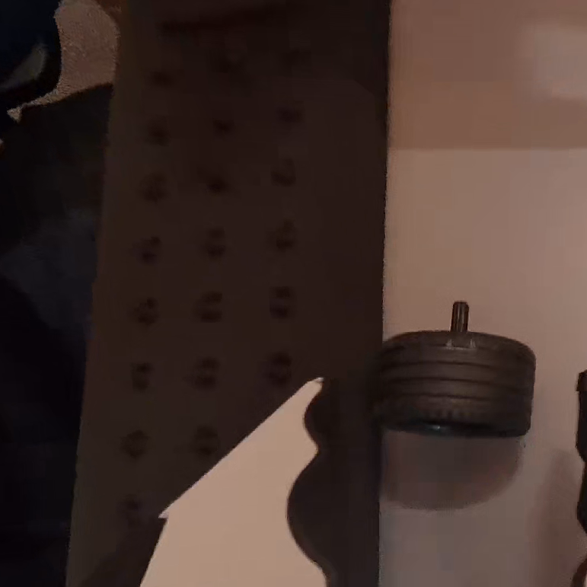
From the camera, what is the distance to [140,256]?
228mm

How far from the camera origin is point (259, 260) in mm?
207

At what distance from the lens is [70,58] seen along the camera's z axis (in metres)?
0.734

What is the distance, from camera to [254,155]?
222 mm

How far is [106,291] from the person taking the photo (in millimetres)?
229

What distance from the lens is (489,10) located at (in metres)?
0.227
